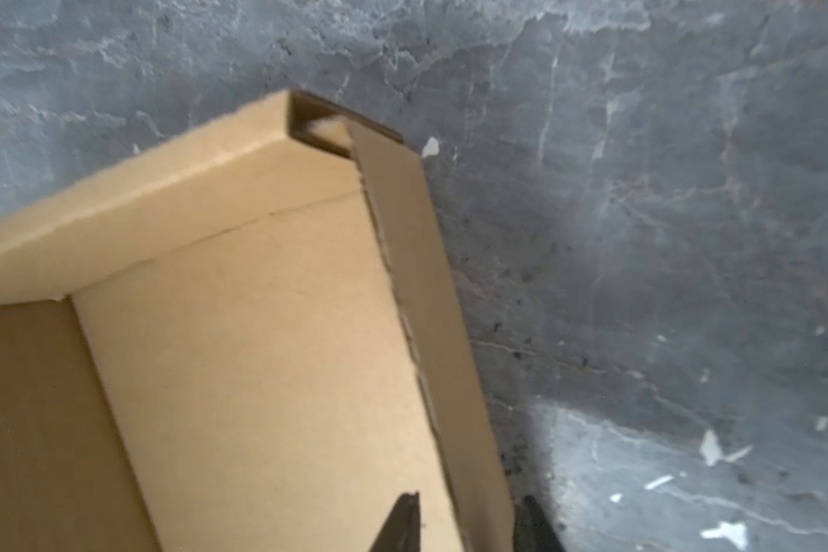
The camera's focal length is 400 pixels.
The remaining forward travel before the fingers are even with the cardboard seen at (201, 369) is 5.3 cm.
To bring the tool in line with the cardboard, nudge it left.
